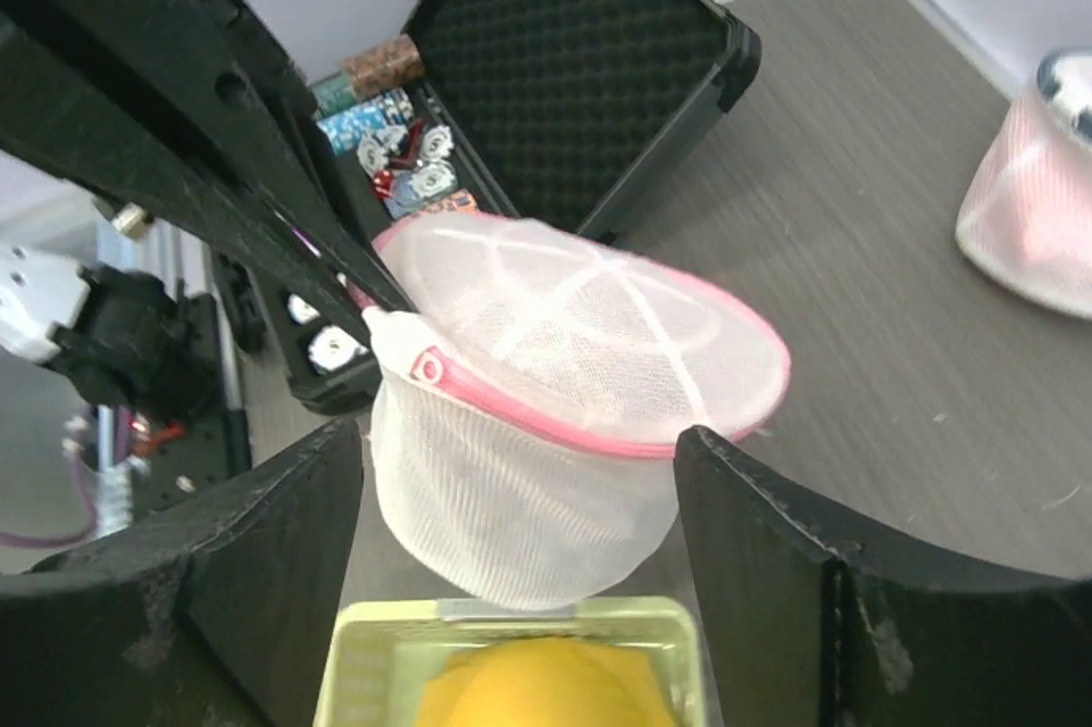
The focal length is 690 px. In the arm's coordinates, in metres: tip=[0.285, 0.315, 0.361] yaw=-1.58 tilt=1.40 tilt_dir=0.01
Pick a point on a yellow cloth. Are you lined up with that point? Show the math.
Yellow cloth: at (551, 680)
Spot straight below the gripper: (571, 574)
Offset right in the picture ≈ -0.027 m
Offset up in the picture ≈ -0.024 m
Picture right, in the arm's axes = (cos(yaw), sin(yaw)) = (cos(-1.58), sin(-1.58)) = (-0.009, -1.000)
Picture up, in the arm's axes = (-sin(yaw), cos(yaw)) = (1.000, -0.009)
Move = offset right * picture right + offset up * picture up = -0.027 * (-0.009, -1.000) + (-0.024) * (1.000, -0.009) = (-0.024, 0.027) m
New position = tip + move = (0.285, 0.315) + (-0.024, 0.027) = (0.261, 0.342) m
Distance to move = sqrt((-0.024)^2 + 0.027^2) = 0.036 m
Lined up (within 0.02 m)? 0.036 >= 0.02, so no
